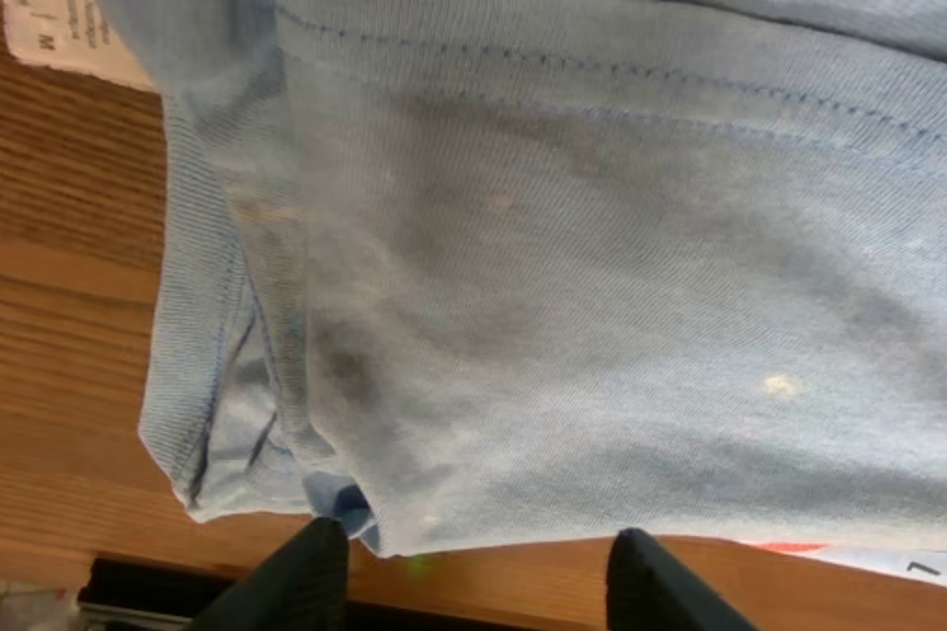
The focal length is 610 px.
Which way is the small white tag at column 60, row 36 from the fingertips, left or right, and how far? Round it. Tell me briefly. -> 7 cm to the left.
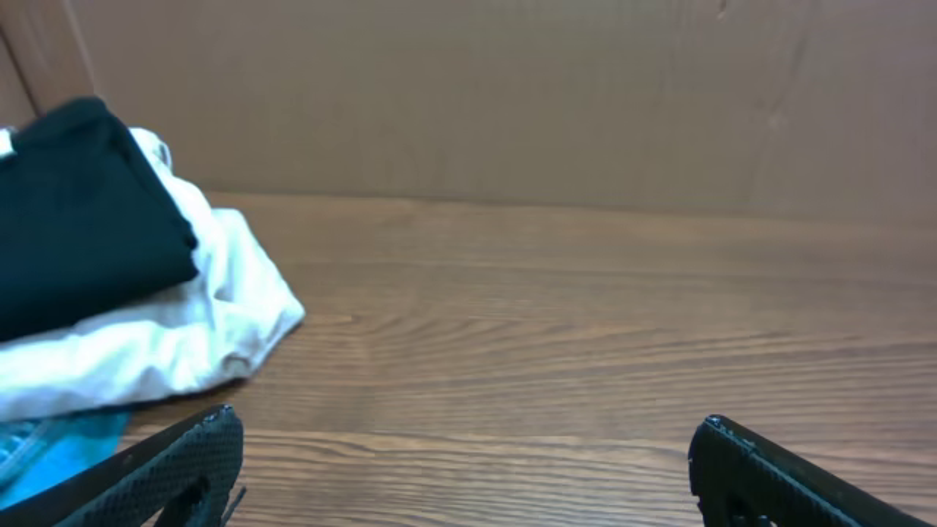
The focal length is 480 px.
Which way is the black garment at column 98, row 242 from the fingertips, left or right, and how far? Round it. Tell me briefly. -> 21 cm to the left.
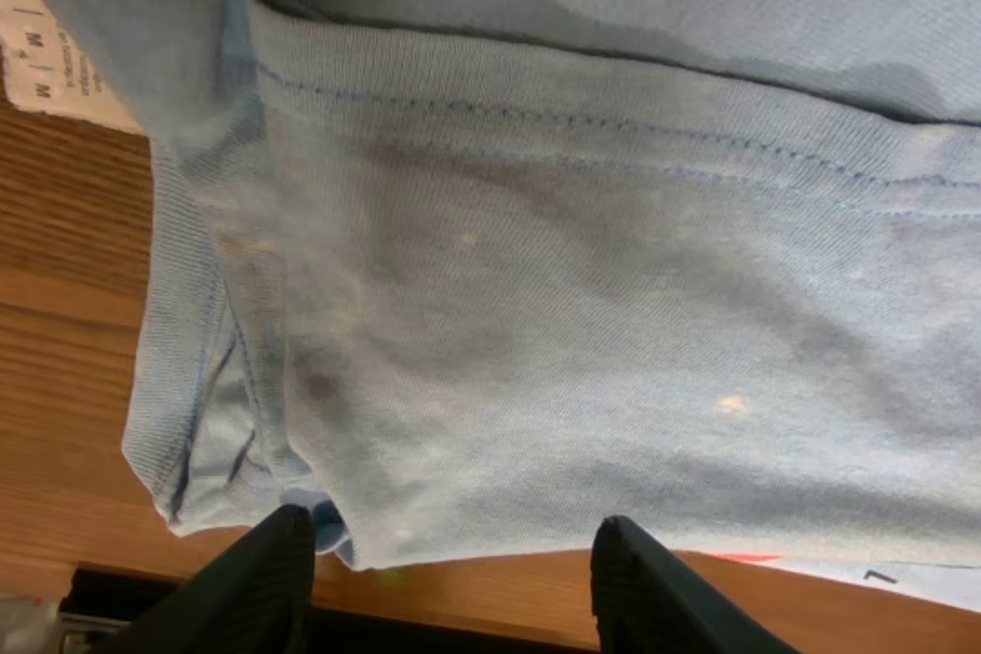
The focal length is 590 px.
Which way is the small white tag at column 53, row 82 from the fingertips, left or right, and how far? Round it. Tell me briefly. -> 7 cm to the left.
